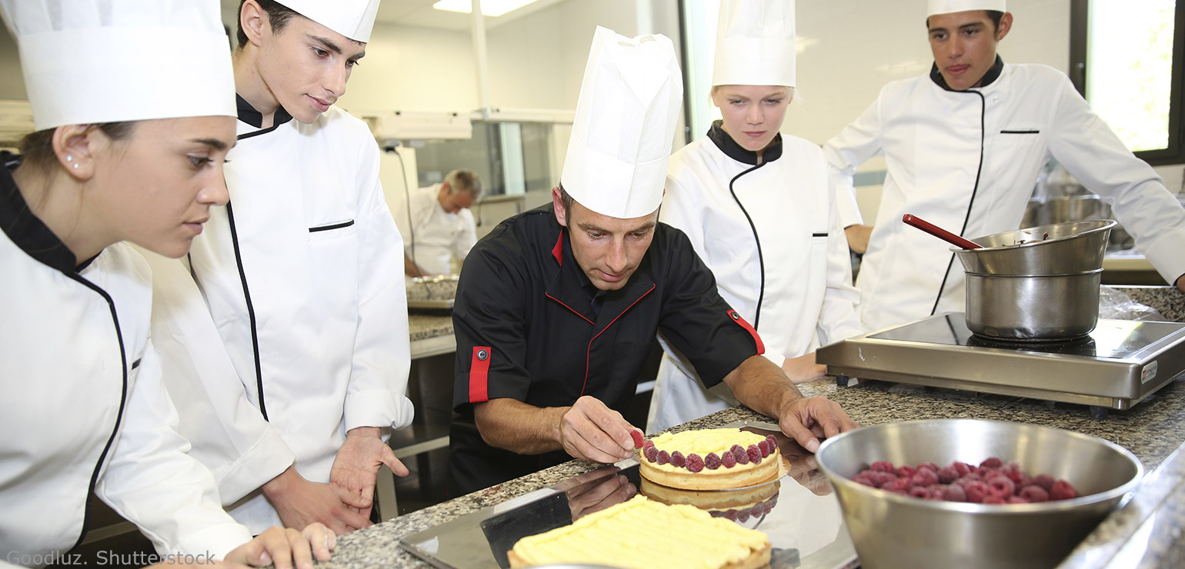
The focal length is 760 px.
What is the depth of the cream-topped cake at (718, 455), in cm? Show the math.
Edges: (640, 464), (780, 455)
Real size ≈ 20.8 cm
Size in the image = √((780 − 640)² + (464 − 455)²) = 140 px
Distance from the camera = focal length × real size / size in the image = 760 × 20.8 / 140 = 112.9 cm
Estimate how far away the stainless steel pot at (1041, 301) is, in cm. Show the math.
Edges: (965, 308), (1098, 304)
Real size ≈ 24.1 cm
Size in the image = √((1098 − 965)² + (308 − 304)²) = 133 px
Distance from the camera = focal length × real size / size in the image = 760 × 24.1 / 133 = 137.7 cm
